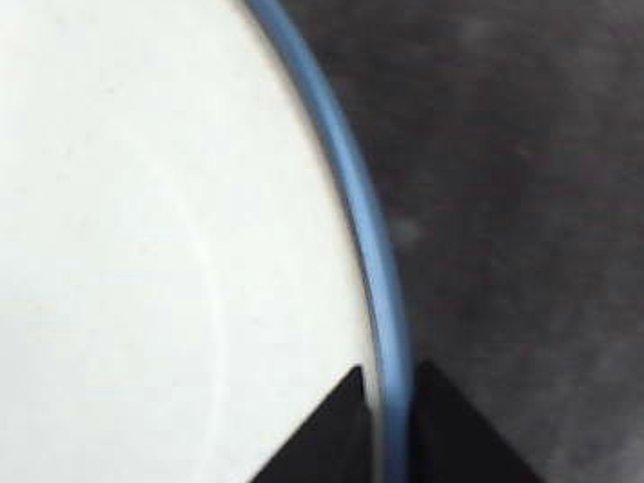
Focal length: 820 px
camera depth of the point at <340, 273>:
0.14m
the point at <545, 73> distance to camera:
0.18m
deeper object, the point at <430, 420> vs the white plate at pixel <31, 218>:
The white plate at pixel <31, 218>
farther from viewpoint the point at <574, 75> vs the point at <380, 340>:
The point at <574, 75>
further back: the point at <169, 40> or the point at <410, 40>:
The point at <410, 40>
Distance (the white plate at pixel <31, 218>, the point at <574, 75>):
0.12m
